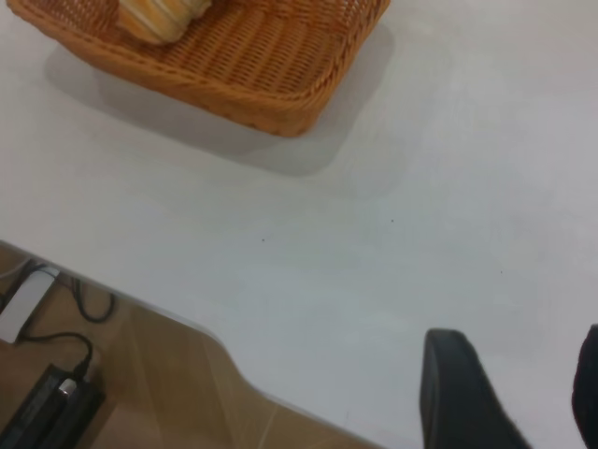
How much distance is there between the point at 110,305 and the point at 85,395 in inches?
7.97

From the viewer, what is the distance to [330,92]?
1.347ft

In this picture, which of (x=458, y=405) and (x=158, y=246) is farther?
(x=158, y=246)

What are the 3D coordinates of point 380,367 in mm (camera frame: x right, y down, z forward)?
(62, 100, 411)

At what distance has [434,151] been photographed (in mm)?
491

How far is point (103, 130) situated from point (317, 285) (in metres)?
0.24

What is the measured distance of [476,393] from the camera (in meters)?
0.10

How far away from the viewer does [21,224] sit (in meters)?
0.47

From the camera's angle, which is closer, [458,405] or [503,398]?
[458,405]

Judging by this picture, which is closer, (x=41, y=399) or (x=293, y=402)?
(x=293, y=402)

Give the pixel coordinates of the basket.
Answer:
(234, 85)

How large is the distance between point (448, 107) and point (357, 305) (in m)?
0.21

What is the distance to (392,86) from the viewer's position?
1.716 feet

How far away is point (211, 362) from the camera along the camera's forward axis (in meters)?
1.20

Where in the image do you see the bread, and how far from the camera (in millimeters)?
(160,18), 501 millimeters

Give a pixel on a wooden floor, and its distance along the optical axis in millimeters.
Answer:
(140,384), 1191 millimeters

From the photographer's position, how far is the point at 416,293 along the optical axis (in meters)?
0.43

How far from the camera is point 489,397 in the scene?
9.7 centimetres

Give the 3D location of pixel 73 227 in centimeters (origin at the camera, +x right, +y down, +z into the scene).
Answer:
(-17.9, -0.1, 46.4)

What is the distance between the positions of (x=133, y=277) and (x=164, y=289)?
28 mm
